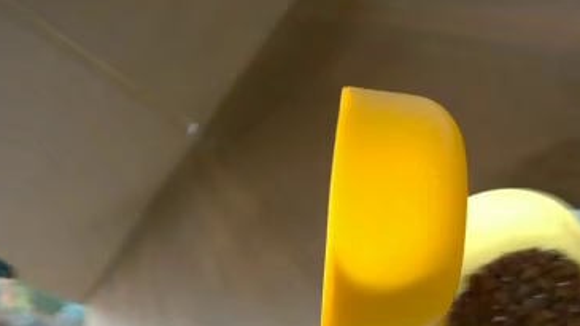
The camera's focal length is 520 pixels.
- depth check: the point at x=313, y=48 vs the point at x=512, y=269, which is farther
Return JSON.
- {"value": "point at x=313, y=48"}
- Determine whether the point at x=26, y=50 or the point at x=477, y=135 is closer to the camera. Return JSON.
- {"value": "point at x=477, y=135"}
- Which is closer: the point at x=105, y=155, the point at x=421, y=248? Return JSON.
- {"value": "point at x=421, y=248"}
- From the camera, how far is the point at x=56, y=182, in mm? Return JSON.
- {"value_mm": 927}
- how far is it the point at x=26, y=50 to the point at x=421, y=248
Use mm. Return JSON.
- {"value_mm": 908}
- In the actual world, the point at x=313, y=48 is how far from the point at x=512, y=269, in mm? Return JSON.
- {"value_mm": 568}
